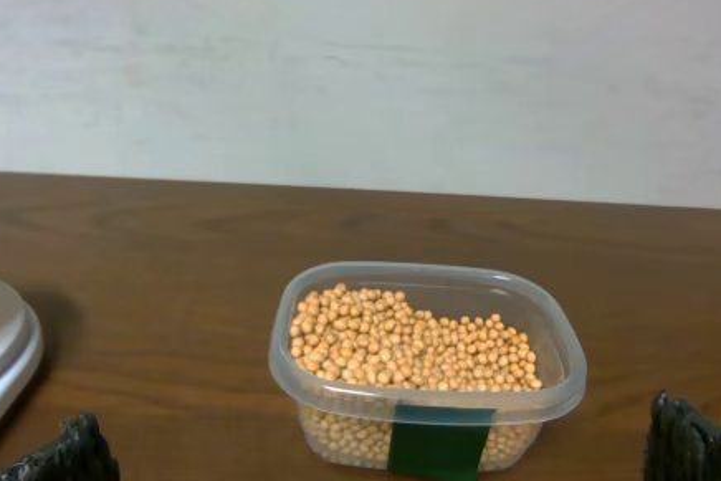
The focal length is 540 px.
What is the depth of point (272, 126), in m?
0.584
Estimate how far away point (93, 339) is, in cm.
37.0
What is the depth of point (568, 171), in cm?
62.0
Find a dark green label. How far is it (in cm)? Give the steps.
Location: (437, 447)
Opposite edges: (393, 436), (483, 449)
Size in pixels = sqrt((483 - 393)^2 + (449 - 436)^2) = 91 px
Actual size ≈ 4.7 cm
Depth = focal length * actual size / size in pixels = 540 * 4.7 / 91 = 27.9 cm
